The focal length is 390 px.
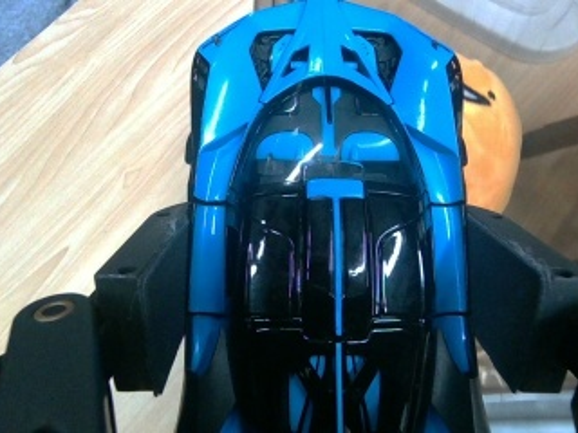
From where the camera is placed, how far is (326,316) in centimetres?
7.3

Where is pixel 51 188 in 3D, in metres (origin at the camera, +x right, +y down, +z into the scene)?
(-0.198, -0.023, 0.325)

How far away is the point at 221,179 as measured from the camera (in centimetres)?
8.1

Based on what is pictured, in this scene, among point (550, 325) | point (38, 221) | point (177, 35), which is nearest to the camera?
point (550, 325)

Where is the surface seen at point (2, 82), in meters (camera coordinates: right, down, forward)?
(-0.271, -0.127, 0.367)

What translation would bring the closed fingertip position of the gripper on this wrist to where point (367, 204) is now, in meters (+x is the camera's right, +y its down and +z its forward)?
(0.006, -0.010, -0.037)

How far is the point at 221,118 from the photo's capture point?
3.24 inches

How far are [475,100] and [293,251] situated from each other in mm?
171

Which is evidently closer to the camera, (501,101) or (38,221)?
(501,101)

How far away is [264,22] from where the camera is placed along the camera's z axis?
89 mm

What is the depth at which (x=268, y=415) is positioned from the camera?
74 mm

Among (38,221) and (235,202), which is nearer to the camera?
(235,202)

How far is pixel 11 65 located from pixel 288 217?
423 millimetres

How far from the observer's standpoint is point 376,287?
0.246ft

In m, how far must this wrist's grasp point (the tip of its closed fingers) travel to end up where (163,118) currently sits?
0.269

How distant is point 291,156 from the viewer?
80 millimetres

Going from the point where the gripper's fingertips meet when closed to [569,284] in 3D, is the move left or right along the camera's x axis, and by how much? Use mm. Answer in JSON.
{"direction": "right", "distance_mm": 38}

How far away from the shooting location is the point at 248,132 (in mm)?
82

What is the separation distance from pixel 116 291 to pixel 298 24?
0.068 m

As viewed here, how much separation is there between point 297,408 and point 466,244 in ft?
0.156

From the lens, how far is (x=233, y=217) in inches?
3.17

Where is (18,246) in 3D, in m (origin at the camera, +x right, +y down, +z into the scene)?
(-0.217, 0.024, 0.311)

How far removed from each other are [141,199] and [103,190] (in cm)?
3.5

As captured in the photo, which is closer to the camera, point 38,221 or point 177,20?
point 38,221

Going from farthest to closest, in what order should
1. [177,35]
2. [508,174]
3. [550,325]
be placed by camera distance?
[177,35]
[508,174]
[550,325]

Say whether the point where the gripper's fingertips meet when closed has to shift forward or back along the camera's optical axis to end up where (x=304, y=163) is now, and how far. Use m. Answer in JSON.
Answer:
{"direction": "back", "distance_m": 0.034}
